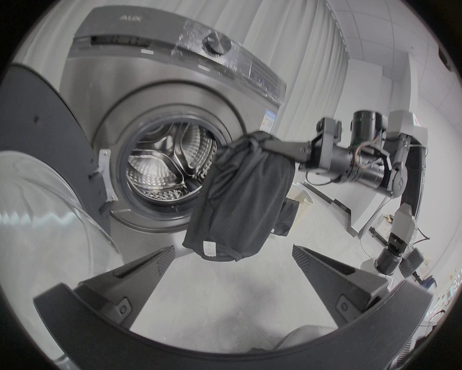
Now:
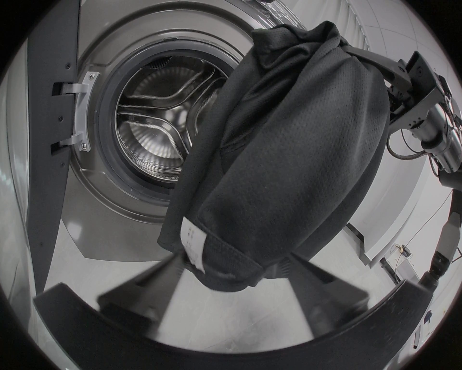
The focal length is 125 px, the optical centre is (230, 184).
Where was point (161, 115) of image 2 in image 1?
[151, 146]
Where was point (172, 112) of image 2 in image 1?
[160, 142]
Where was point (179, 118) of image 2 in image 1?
[167, 143]
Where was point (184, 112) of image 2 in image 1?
[170, 137]
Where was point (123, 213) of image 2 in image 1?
[146, 231]
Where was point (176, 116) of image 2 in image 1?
[163, 143]
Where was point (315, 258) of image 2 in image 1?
[300, 236]
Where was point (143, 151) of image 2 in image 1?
[143, 176]
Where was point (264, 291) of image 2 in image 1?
[258, 269]
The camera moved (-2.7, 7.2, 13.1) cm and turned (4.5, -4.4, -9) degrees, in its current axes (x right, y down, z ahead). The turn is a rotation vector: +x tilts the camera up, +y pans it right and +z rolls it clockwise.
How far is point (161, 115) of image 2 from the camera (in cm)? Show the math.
Same point in image 1: (151, 146)
Lens distortion: too large to triangulate
Depth by eye ~ 38.4 cm
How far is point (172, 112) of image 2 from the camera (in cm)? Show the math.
Same point in image 1: (160, 142)
Lens distortion: too large to triangulate
Depth by eye ~ 39.1 cm
